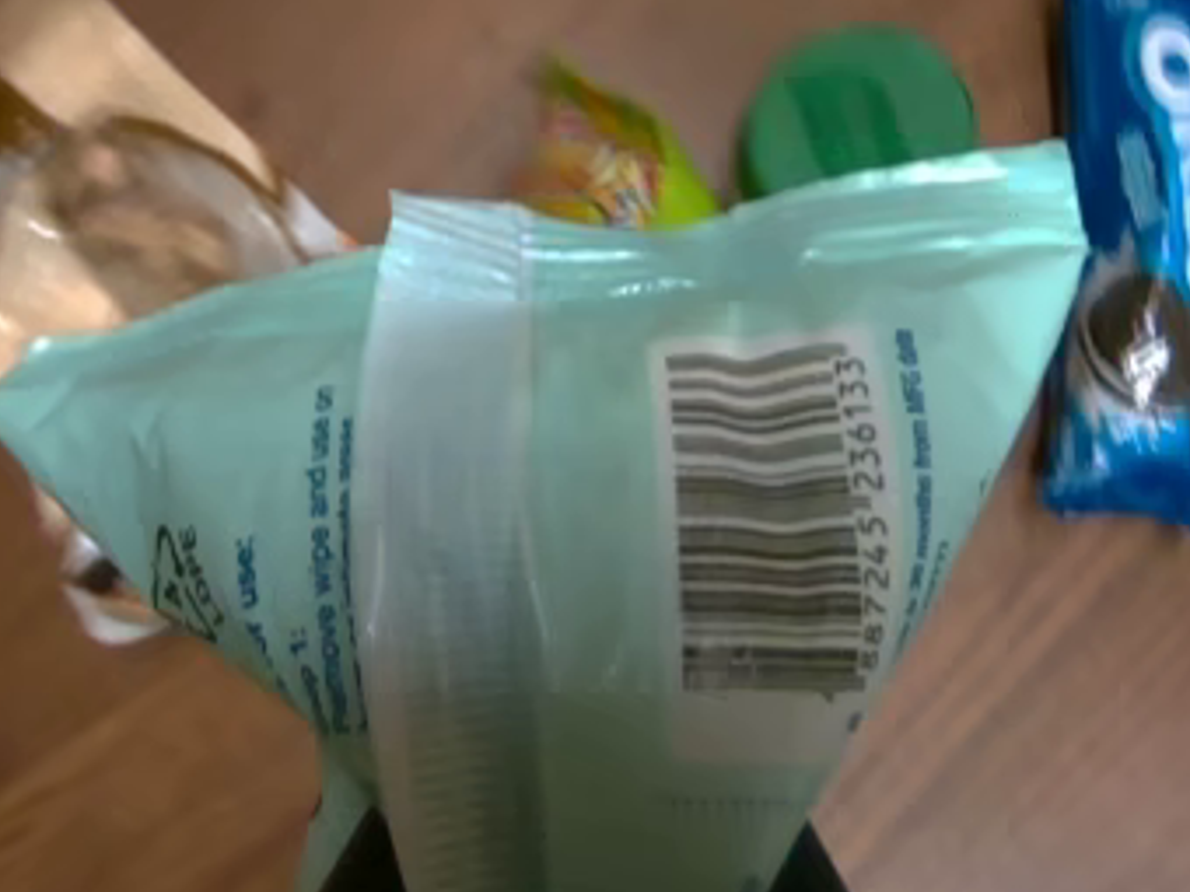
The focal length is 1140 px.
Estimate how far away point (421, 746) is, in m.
0.068
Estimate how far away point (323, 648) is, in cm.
6.9
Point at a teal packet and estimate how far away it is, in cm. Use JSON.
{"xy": [540, 473], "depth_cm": 6.8}
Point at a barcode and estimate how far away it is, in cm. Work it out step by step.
Pixel: (775, 414)
Edge pixels: (765, 347), (793, 692)
Span in pixels = √((793 - 765)² + (692 - 347)²) = 346 px
Actual span ≈ 2.1 cm
Depth = focal length · actual span / span in pixels = 1140 · 2.1 / 346 = 6.9 cm
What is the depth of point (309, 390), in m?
0.071
